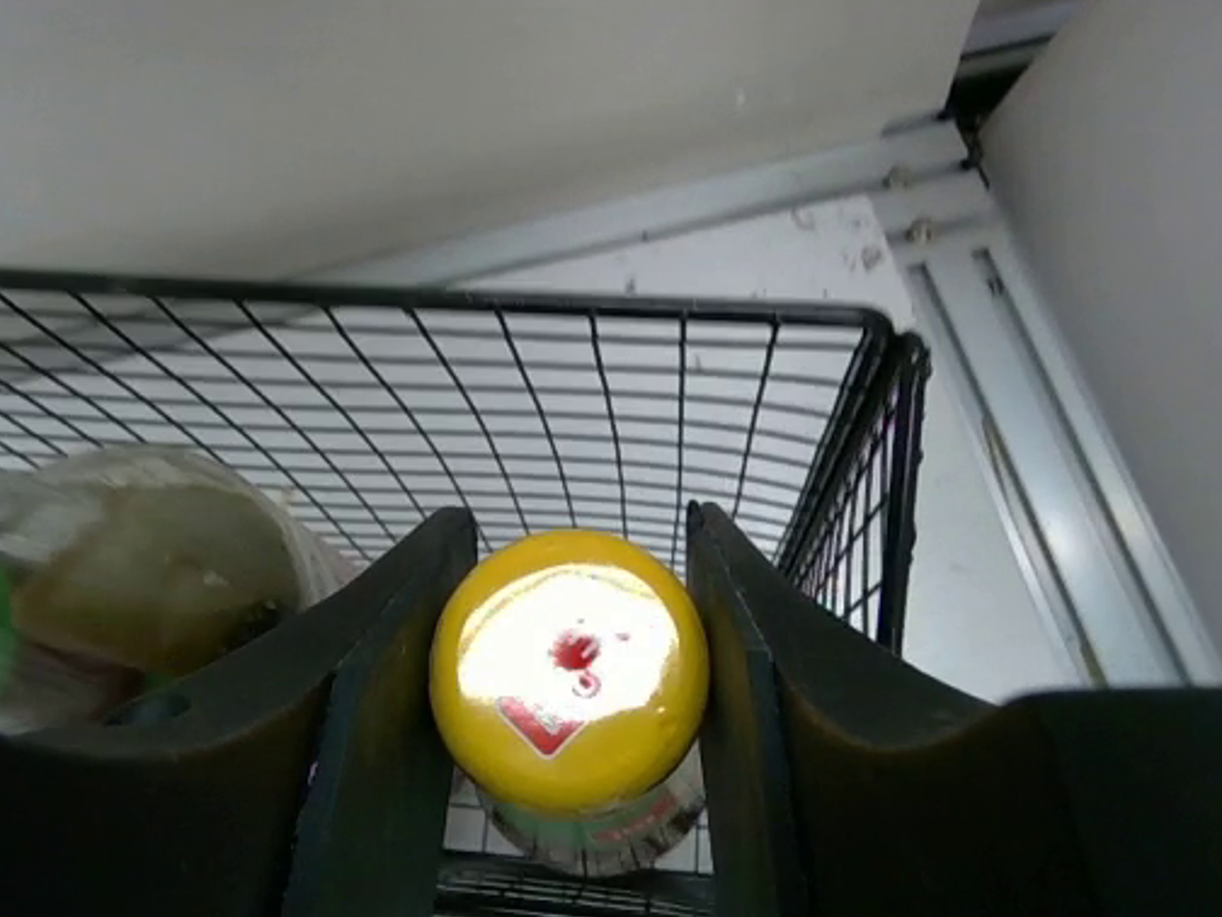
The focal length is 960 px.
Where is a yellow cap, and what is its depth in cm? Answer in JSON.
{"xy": [570, 651], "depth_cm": 10.8}
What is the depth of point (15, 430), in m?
0.400
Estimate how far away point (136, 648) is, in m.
0.135
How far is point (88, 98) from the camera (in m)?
0.324
